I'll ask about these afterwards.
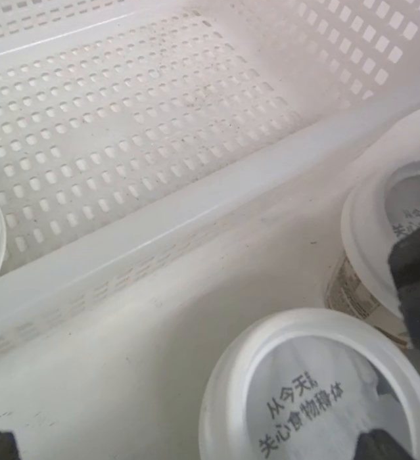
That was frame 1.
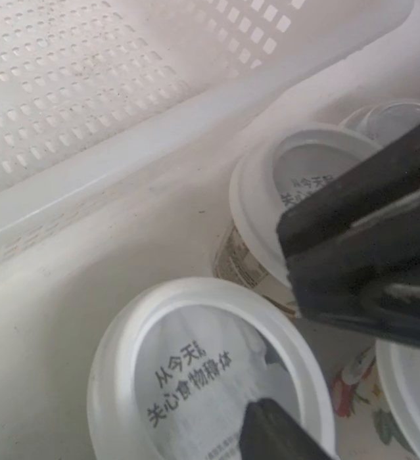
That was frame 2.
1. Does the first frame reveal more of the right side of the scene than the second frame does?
no
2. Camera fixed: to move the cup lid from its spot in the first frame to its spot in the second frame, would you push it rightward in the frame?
no
